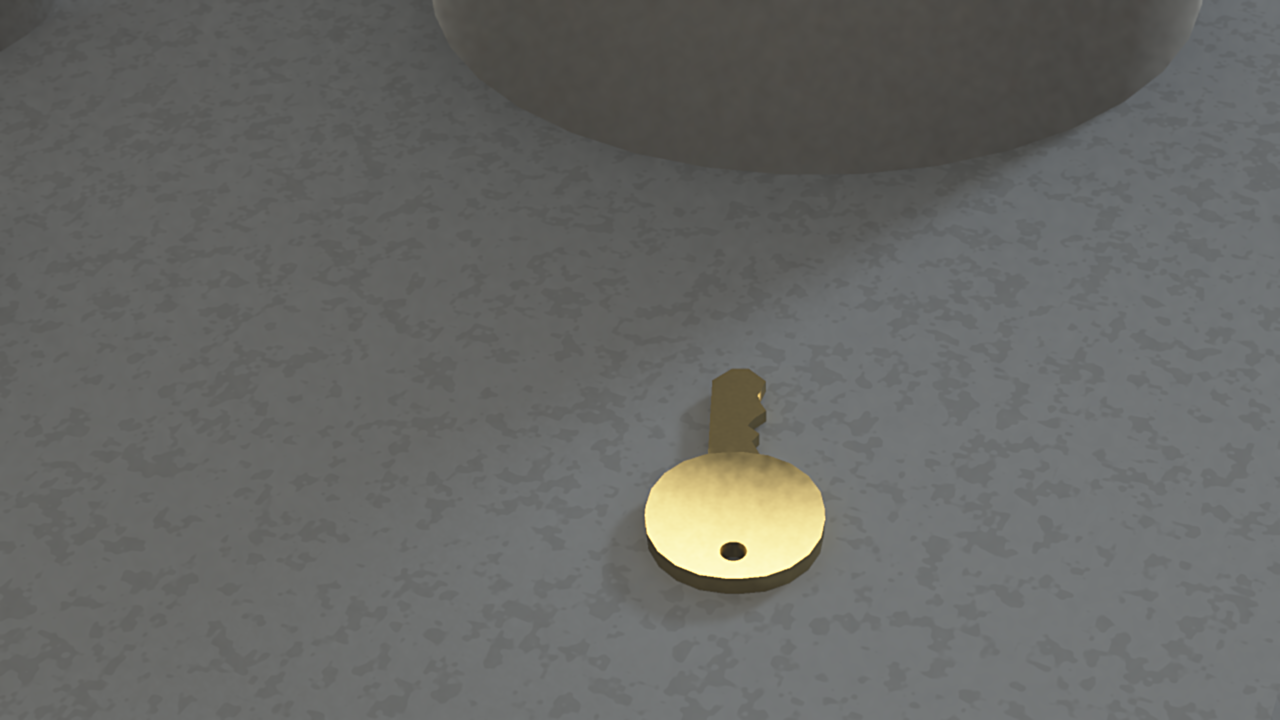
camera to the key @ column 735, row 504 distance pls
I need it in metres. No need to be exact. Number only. 0.27
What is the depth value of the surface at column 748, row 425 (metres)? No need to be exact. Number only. 0.29
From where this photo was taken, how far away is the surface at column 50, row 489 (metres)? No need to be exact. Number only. 0.29
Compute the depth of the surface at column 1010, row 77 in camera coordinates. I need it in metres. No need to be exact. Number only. 0.34
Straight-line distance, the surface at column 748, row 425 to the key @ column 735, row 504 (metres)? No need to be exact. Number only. 0.02
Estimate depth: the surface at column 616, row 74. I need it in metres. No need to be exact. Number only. 0.34
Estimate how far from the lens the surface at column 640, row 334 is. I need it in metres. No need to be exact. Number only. 0.31
